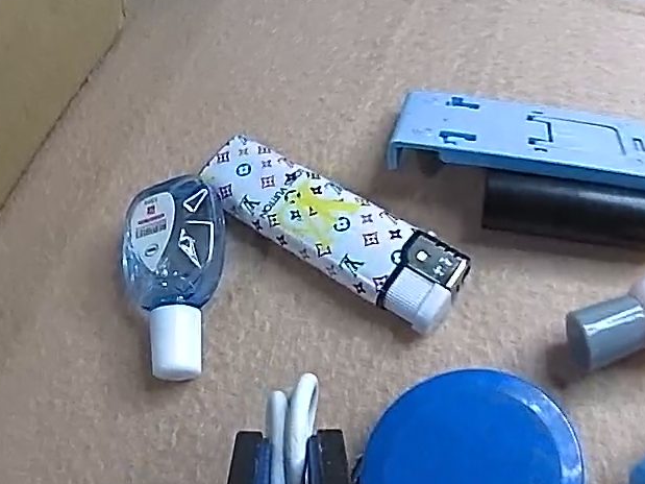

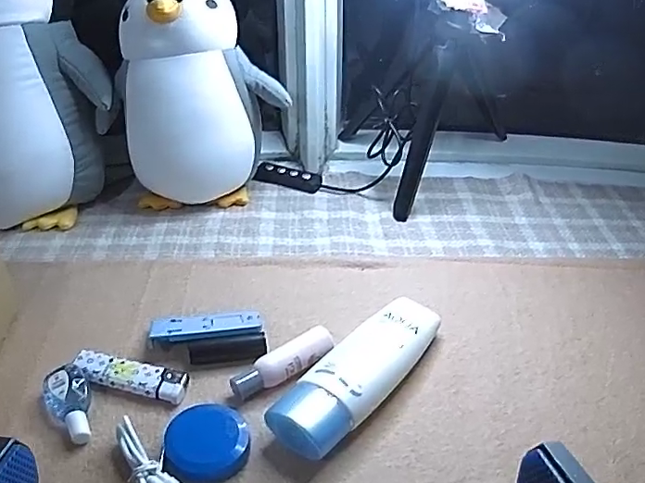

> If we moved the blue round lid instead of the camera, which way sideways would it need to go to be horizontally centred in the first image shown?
left
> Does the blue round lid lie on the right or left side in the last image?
left
